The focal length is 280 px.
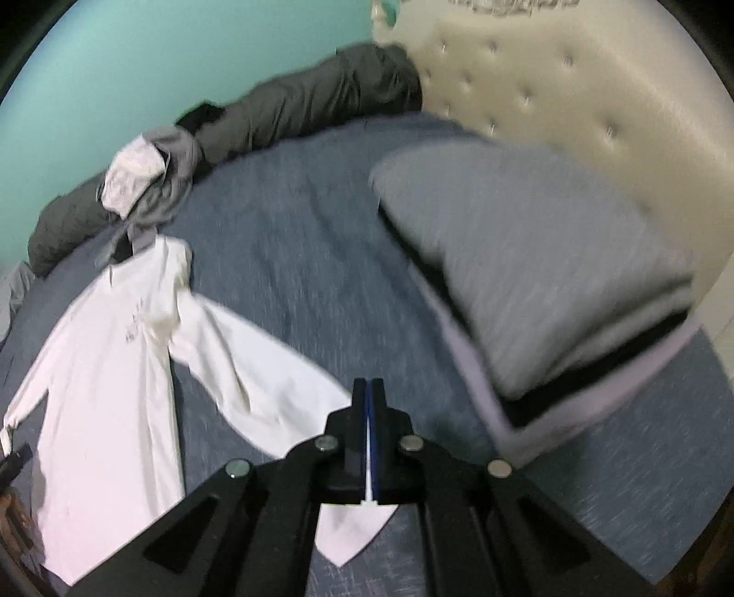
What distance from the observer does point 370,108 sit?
2.314ft

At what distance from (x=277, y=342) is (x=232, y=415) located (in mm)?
91

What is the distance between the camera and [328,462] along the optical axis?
0.076 meters

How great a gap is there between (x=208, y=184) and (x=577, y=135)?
35.22 inches

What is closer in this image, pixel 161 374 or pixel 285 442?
pixel 285 442

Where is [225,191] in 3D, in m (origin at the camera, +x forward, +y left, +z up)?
(0.600, 0.356, 0.312)

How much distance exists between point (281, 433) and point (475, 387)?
172 millimetres

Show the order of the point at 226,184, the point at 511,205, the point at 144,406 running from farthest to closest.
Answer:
1. the point at 226,184
2. the point at 144,406
3. the point at 511,205

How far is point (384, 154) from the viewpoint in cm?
56.0

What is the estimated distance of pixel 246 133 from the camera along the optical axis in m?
0.680

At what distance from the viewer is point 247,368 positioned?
10.73 inches

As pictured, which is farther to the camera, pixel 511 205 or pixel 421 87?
pixel 421 87

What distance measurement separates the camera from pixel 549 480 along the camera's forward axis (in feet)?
0.513

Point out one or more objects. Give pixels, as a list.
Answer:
- tufted cream headboard (574, 92)

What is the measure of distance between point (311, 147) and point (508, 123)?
0.512 m

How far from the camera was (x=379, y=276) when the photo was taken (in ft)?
1.075

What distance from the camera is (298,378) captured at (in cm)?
25.7

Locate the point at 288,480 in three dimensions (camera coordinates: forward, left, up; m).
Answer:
(0.063, 0.021, -0.043)
